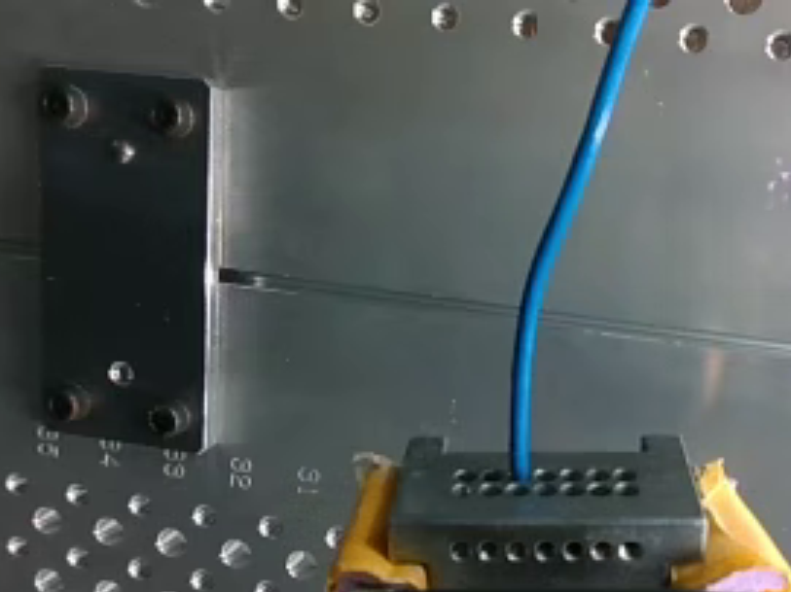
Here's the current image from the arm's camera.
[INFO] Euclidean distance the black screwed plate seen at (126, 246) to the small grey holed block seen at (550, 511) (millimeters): 169
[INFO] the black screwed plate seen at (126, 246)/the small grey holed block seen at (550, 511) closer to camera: small grey holed block
